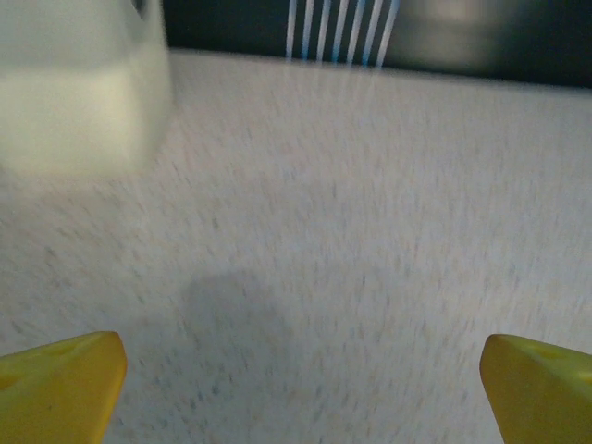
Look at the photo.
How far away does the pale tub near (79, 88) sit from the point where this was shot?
roughly 212 mm
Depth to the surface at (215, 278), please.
roughly 223 mm
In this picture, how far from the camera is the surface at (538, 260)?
roughly 259 mm
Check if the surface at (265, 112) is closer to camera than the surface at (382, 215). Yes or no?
no
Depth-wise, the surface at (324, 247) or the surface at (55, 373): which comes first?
the surface at (55, 373)
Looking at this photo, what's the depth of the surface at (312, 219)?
roughly 262 mm
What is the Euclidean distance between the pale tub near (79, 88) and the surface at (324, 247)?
roughly 181 mm
